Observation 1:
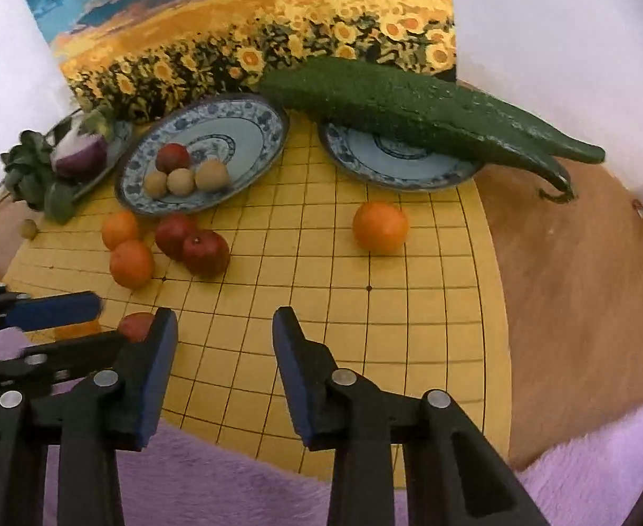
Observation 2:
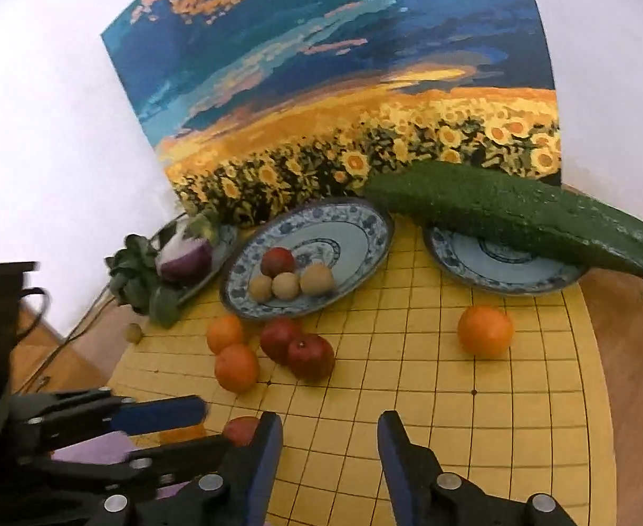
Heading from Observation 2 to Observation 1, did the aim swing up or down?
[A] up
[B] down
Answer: [B]
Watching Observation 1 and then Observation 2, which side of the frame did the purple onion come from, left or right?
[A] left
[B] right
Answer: [A]
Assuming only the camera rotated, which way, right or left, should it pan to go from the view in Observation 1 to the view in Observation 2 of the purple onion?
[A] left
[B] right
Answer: [A]
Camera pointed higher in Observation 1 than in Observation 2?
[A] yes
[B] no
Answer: [B]
